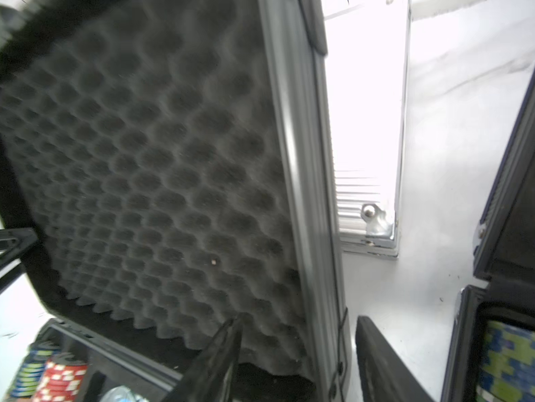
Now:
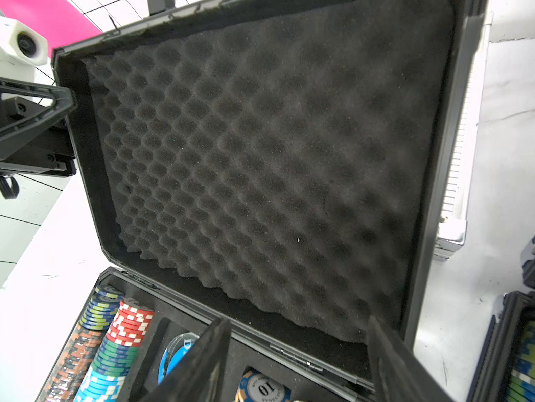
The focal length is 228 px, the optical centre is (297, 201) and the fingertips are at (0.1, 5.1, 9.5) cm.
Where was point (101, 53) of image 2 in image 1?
out of view
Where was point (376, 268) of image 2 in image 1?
[289, 283]
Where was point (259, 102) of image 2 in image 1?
[136, 112]
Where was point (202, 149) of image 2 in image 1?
[101, 176]
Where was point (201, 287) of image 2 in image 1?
[133, 330]
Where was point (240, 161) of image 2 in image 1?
[136, 182]
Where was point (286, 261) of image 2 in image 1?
[206, 288]
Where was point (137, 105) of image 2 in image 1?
[37, 139]
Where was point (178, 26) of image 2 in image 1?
[31, 42]
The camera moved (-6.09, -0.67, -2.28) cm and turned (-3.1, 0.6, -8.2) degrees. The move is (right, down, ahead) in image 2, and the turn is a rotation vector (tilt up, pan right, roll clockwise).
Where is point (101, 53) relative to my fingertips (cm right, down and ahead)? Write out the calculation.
Match in image 1: out of view, so can't triangulate
Depth ≈ 19.8 cm
Right of the camera ≈ -17.1 cm
Down from the camera ≈ -12.1 cm
From the fingertips = (right, down, depth) - fingertips = (-17.1, -12.1, 19.8) - (0.1, 5.1, 9.5) = (-17.2, -17.2, 10.3) cm
Between the fingers? no
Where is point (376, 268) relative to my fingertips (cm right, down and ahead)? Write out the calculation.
Match in image 1: (289, 283)
Lens distortion: small
Corrected for the turn = (289, 283) rotated by (3.1, -0.6, 8.2) degrees = (276, 267)
Shift in x = 276 - 376 = -100 px
Pixels from centre = 276 - 297 = -21 px
Depth = (focal length * move right - pixels from centre * move ahead) / shift = (228 * (-6.09) - (-21) * (-2.28)) / (-100) = (-1388.52 - 47.88) / (-100) = -1436.4 / (-100) = 14.4 cm
Right of the camera ≈ 5.0 cm
Down from the camera ≈ 4.0 cm
From the fingertips = (right, down, depth) - fingertips = (5.0, 4.0, 14.4) - (0.1, 5.1, 9.5) = (4.9, -1.1, 4.9) cm
Between the fingers? no
